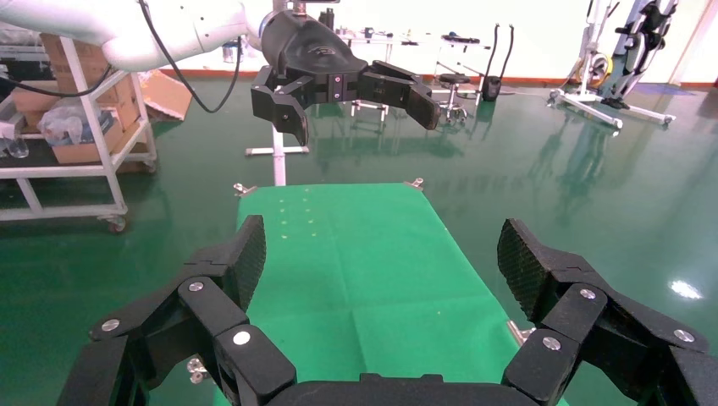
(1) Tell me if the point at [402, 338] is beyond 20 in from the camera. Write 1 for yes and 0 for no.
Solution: 1
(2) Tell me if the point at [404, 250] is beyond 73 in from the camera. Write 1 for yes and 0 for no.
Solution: 0
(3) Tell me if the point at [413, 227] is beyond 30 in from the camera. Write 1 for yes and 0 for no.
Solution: 1
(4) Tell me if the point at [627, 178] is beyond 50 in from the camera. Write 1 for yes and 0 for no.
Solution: 1
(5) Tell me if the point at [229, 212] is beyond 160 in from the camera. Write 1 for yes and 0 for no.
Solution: 0
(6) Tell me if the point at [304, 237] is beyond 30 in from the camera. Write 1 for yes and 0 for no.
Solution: 1
